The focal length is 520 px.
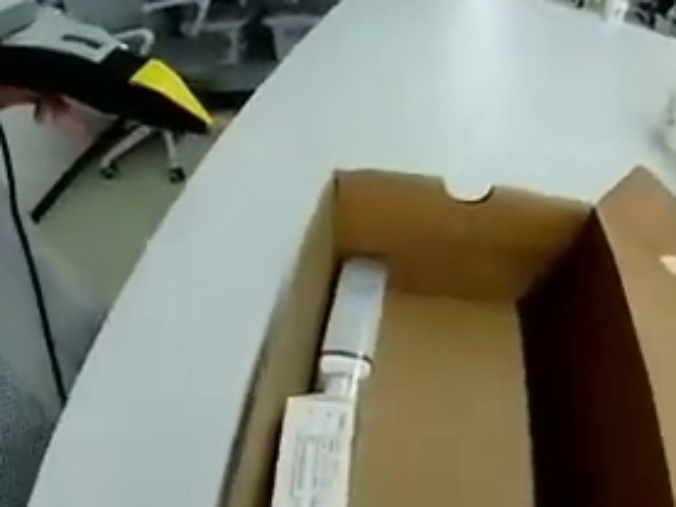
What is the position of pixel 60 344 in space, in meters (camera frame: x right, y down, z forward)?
(-0.185, 0.047, 0.305)

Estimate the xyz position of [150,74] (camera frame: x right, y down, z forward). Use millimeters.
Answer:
(-92, -93, 235)

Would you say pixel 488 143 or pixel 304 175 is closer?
pixel 304 175

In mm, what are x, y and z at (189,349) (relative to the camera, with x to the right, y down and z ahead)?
(-92, 55, 307)

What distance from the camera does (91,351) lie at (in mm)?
308

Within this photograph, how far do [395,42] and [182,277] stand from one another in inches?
23.69

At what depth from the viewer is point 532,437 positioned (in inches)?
9.96

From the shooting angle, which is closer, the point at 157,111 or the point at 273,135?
the point at 157,111

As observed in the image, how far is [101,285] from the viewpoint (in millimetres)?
1570

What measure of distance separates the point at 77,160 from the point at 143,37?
2.528 ft

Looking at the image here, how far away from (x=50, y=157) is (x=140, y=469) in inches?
80.68

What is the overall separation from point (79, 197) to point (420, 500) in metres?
2.109

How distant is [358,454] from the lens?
0.248 meters

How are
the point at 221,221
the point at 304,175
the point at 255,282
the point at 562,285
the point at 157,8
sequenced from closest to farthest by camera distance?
the point at 562,285
the point at 255,282
the point at 221,221
the point at 304,175
the point at 157,8

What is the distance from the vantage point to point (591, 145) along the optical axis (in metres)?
0.546

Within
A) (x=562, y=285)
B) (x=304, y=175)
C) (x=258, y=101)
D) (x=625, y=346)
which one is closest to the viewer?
(x=625, y=346)

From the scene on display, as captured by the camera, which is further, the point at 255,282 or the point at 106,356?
the point at 255,282

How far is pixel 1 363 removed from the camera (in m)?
0.258

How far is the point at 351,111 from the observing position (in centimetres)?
56.9

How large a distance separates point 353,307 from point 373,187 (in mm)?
69

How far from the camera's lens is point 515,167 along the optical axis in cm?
48.3

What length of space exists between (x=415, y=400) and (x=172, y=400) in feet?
0.455

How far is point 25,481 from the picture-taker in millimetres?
256
